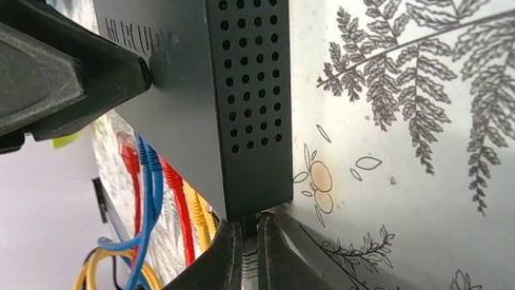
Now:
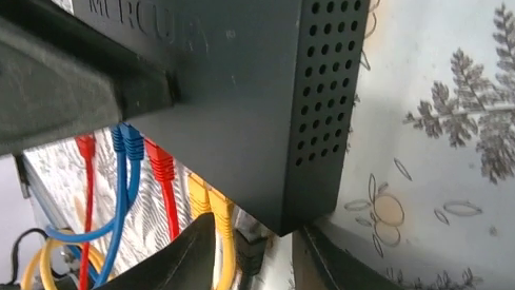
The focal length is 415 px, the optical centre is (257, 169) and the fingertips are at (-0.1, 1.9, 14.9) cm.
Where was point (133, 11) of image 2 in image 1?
[129, 33]
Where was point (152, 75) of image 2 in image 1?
[128, 62]
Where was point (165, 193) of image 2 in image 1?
[177, 198]
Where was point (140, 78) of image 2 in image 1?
[120, 66]
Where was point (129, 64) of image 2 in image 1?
[108, 54]
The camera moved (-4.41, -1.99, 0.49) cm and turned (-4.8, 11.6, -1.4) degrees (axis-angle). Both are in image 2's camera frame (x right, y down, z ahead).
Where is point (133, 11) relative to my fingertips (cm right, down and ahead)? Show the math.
Match in image 1: (129, 33)
Lens distortion: small
Without the rotation = (129, 33) rotated by (4.8, -11.6, 1.4) degrees = (27, -26)
Disparity in x = 27 - 133 = -106 px
Pixels from centre = 27 - 257 = -230 px
Depth = (focal length · move right - pixels from centre · move ahead) / disparity = (415 · (-4.41) - (-230) · 0.49) / (-106) = (-1830.15 - (-112.7)) / (-106) = -1717.45 / (-106) = 16.2 cm
Right of the camera = (x - centre x) · depth / focal length = (133 - 257) · 16.2 / 415 = -4.8 cm
Down from the camera = (y - centre y) · depth / focal length = (11 - 169) · 16.2 / 415 = -6.2 cm
From the fingertips = (right, down, depth) - fingertips = (-4.8, -6.2, 16.2) - (-0.1, 1.9, 14.9) = (-4.7, -8.1, 1.3) cm
Is that point where the fingertips would close? no
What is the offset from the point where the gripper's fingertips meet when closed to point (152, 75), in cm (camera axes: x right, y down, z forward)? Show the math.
Match in image 1: (128, 62)
Lens distortion: small
Without the rotation = (128, 62) rotated by (4.8, -11.6, 1.4) degrees = (26, 8)
Disparity in x = 26 - 152 = -126 px
Pixels from centre = 26 - 257 = -231 px
Depth = (focal length · move right - pixels from centre · move ahead) / disparity = (415 · (-4.41) - (-231) · 0.49) / (-126) = (-1830.15 - (-113.19)) / (-126) = -1716.96 / (-126) = 13.6 cm
Right of the camera = (x - centre x) · depth / focal length = (152 - 257) · 13.6 / 415 = -3.4 cm
Down from the camera = (y - centre y) · depth / focal length = (75 - 169) · 13.6 / 415 = -3.1 cm
From the fingertips = (right, down, depth) - fingertips = (-3.4, -3.1, 13.6) - (-0.1, 1.9, 14.9) = (-3.3, -5.0, -1.3) cm
Is that point where the fingertips would close? no
